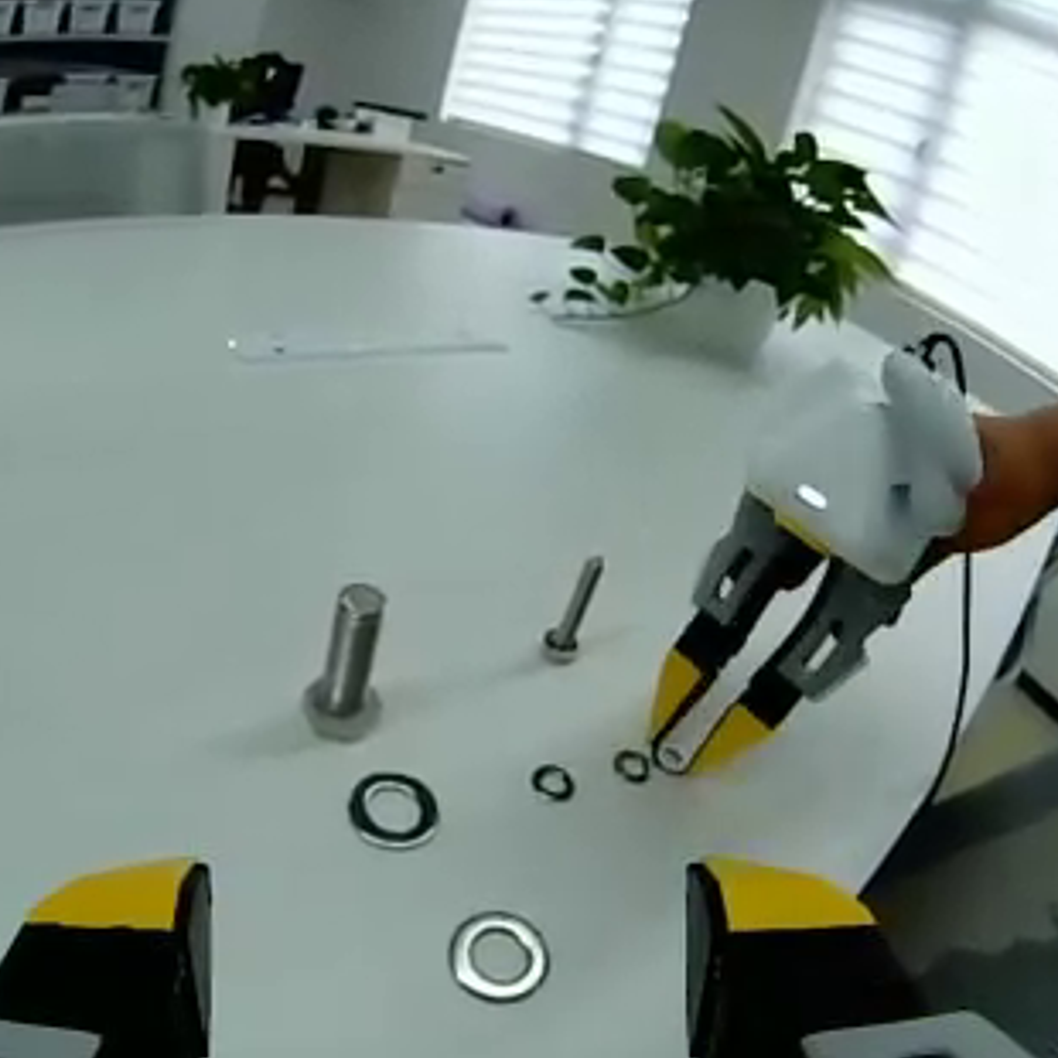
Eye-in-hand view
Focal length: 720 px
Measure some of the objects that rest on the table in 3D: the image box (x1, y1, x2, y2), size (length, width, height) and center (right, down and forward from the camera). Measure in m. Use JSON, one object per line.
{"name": "large metal bolt", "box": [304, 584, 386, 741], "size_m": [0.027, 0.016, 0.067], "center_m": [-0.071, 0.056, 0.279]}

